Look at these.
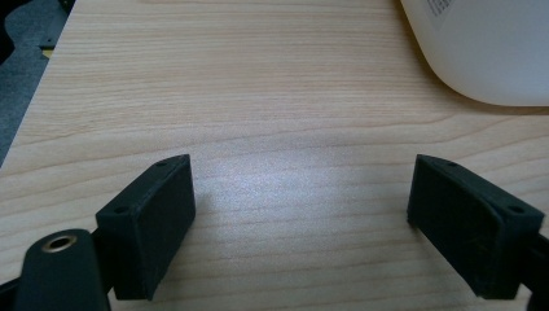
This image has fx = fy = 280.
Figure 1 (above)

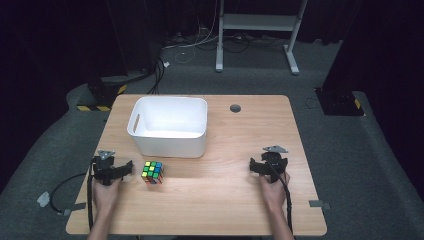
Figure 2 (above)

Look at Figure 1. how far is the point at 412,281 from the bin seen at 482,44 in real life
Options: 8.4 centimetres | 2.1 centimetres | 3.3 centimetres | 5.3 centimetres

8.4 centimetres

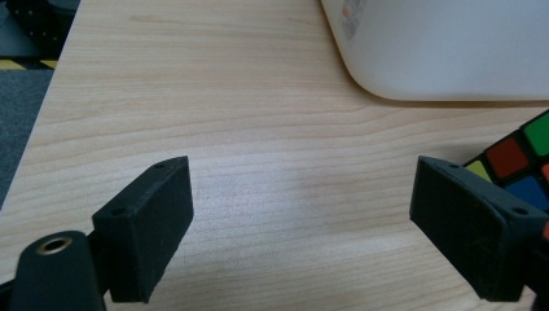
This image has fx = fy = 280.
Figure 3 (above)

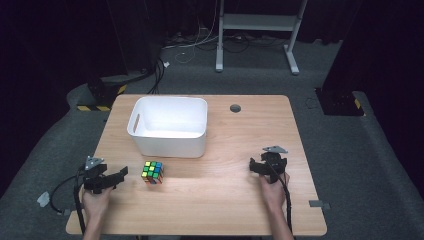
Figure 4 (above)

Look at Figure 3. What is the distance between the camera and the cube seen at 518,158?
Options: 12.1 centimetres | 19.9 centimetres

12.1 centimetres

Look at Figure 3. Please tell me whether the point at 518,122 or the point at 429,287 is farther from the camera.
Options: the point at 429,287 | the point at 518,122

the point at 518,122

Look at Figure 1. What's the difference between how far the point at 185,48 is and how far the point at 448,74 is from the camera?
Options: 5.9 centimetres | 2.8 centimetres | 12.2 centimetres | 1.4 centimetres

2.8 centimetres

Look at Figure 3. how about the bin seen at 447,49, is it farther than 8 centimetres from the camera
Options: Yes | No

Yes

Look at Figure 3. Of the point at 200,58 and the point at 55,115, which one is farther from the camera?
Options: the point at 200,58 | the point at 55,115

the point at 200,58

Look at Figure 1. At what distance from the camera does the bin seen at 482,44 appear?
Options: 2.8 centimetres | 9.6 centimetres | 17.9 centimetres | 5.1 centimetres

9.6 centimetres

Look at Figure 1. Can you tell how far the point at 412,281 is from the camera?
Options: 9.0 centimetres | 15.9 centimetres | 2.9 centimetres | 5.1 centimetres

9.0 centimetres

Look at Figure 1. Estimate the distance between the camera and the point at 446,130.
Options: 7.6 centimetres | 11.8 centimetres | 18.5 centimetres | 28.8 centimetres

11.8 centimetres

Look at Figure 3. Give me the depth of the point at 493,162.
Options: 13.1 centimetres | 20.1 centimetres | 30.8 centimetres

13.1 centimetres

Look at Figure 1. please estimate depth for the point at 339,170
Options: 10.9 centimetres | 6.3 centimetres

10.9 centimetres

